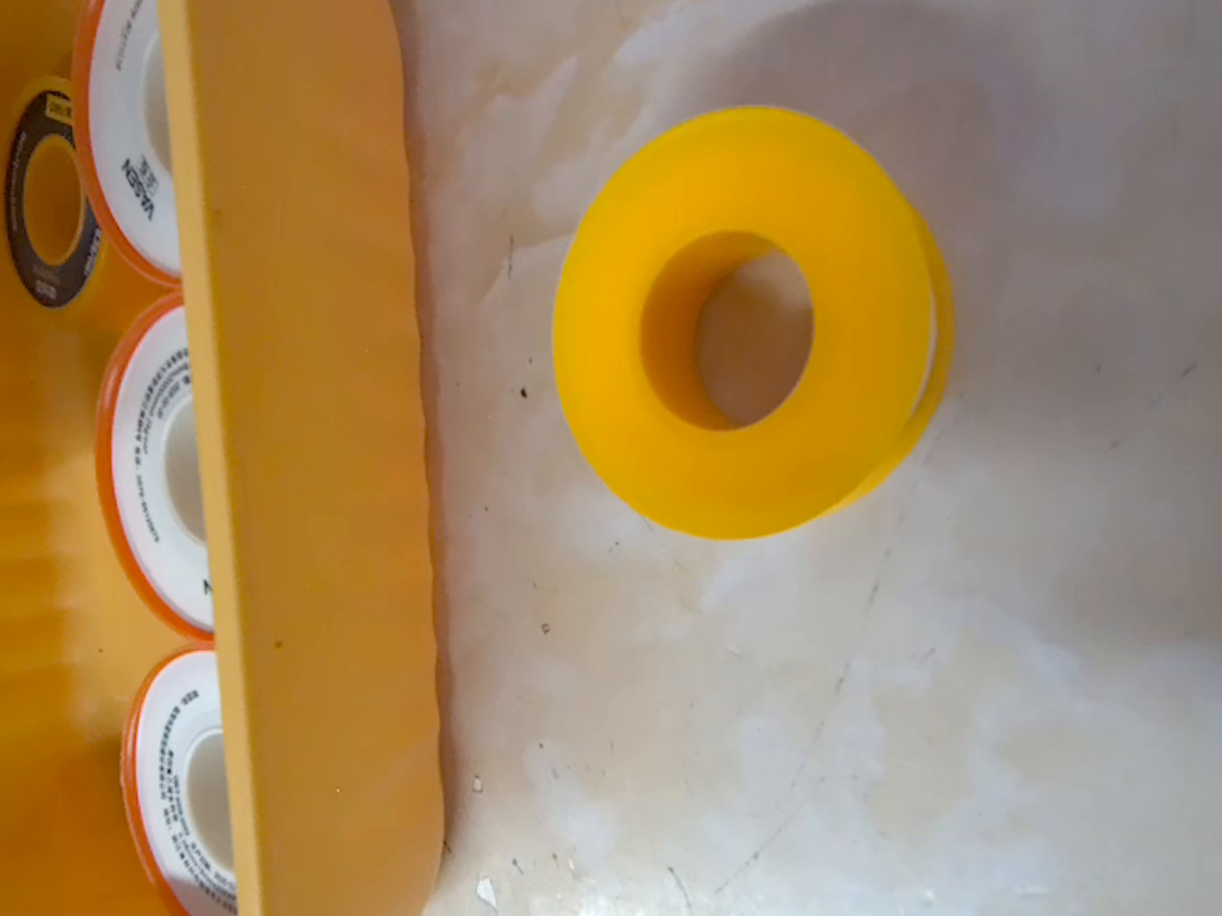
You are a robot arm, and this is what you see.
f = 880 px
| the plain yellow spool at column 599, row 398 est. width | 58 millimetres |
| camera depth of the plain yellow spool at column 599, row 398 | 143 millimetres |
